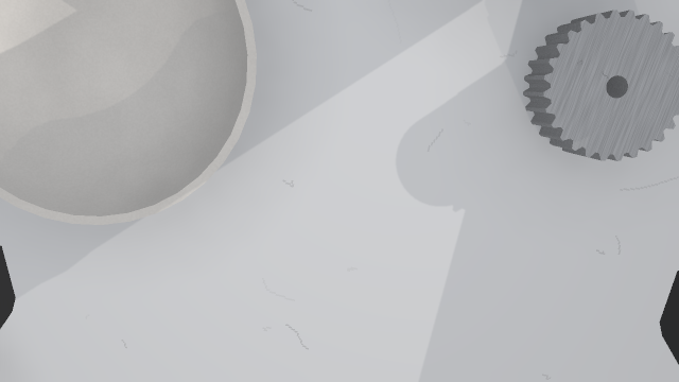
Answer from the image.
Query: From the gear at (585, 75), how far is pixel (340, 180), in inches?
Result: Around 3.7 inches.
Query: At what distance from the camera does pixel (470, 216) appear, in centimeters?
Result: 25.2 centimeters from the camera.
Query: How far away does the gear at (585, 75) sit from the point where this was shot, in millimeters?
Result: Roughly 224 millimeters from the viewpoint.
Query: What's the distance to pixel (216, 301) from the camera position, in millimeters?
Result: That's 252 millimeters.
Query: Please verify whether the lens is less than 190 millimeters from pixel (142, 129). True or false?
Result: False
